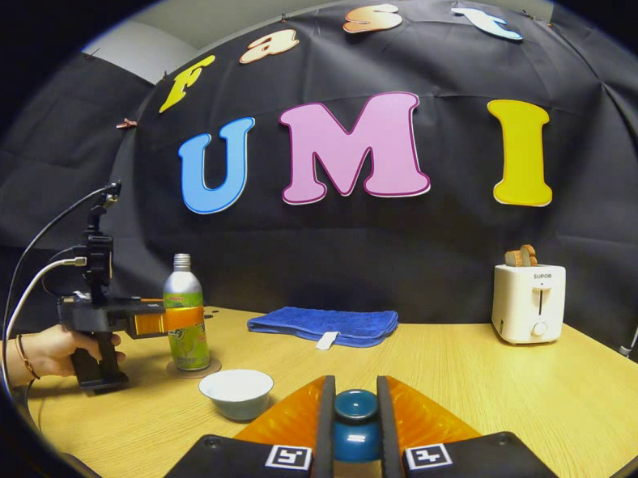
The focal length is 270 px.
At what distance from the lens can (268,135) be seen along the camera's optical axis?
0.696 meters

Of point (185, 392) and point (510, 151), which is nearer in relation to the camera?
point (185, 392)

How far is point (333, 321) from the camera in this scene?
1.931 feet

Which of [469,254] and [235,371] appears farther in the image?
[469,254]

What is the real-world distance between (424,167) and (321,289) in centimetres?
43.7

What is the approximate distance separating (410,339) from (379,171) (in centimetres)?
43.2

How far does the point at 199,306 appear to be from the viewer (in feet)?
1.143

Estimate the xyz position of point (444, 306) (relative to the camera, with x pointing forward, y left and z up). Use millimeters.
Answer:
(547, -298, -182)

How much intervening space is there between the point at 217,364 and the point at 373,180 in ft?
1.764

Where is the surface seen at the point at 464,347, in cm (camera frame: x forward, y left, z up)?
(37.7, -26.0, -22.0)

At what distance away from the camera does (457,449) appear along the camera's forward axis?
0.149 feet

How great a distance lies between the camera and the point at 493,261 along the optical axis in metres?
0.489

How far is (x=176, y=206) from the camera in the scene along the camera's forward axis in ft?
2.856

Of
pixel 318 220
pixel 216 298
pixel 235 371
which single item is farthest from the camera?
pixel 216 298

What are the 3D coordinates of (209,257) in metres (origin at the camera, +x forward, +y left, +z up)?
(0.829, 0.376, -0.063)

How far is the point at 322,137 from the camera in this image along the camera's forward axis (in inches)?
24.56

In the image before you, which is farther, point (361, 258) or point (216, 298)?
point (216, 298)

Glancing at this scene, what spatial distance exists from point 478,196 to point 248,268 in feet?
2.181

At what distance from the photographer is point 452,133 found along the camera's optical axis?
1.609 ft

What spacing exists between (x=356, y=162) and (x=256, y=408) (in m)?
0.580

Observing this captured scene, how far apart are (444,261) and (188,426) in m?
0.590

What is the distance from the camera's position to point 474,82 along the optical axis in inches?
17.47

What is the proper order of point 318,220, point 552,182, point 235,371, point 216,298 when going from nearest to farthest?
point 235,371 → point 552,182 → point 318,220 → point 216,298
